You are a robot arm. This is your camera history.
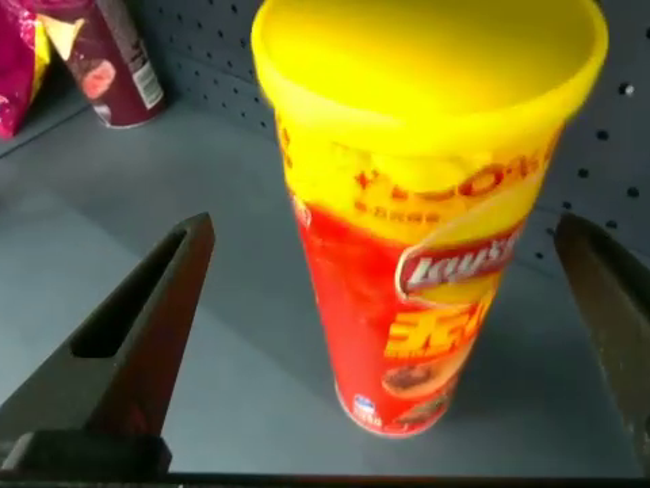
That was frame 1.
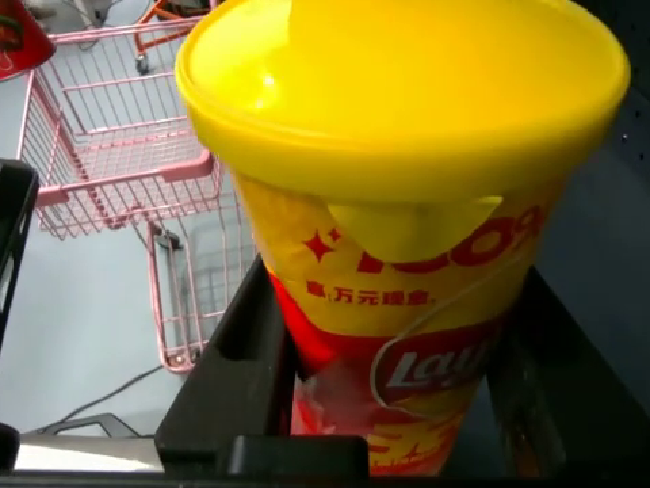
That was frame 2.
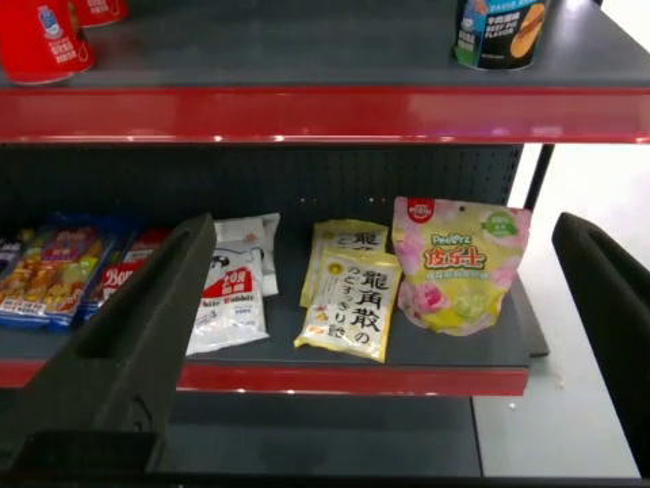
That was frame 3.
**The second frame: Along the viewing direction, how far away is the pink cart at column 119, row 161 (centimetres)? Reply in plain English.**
The pink cart at column 119, row 161 appears at a camera distance of 110.6 cm.

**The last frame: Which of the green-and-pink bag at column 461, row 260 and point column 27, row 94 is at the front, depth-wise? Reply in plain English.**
Of the green-and-pink bag at column 461, row 260 and point column 27, row 94, nearest the camera position is point column 27, row 94.

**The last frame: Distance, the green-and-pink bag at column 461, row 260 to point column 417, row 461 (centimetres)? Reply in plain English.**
Measured point to point, the green-and-pink bag at column 461, row 260 and point column 417, row 461 are 59.1 cm apart.

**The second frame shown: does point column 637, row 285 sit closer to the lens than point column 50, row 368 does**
yep

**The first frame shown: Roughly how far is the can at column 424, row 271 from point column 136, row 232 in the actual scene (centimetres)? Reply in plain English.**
The distance of the can at column 424, row 271 from point column 136, row 232 is about 29.1 cm.

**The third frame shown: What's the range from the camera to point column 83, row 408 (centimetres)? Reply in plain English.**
The estimated depth of point column 83, row 408 from the camera is 7.0 cm.

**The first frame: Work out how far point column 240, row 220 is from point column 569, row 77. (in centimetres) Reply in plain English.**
The Euclidean distance from point column 240, row 220 to point column 569, row 77 measures 30.1 cm.

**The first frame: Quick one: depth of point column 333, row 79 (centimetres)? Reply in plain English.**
Point column 333, row 79 is at a depth of 7.6 cm.

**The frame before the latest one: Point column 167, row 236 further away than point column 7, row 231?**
yep

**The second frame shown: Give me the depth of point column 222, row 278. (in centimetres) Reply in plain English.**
The range from the camera to point column 222, row 278 is 140.1 cm.

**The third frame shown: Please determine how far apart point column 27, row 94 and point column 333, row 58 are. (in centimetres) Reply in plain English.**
In the real scene, point column 27, row 94 and point column 333, row 58 are separated by 23.5 cm, point to point.

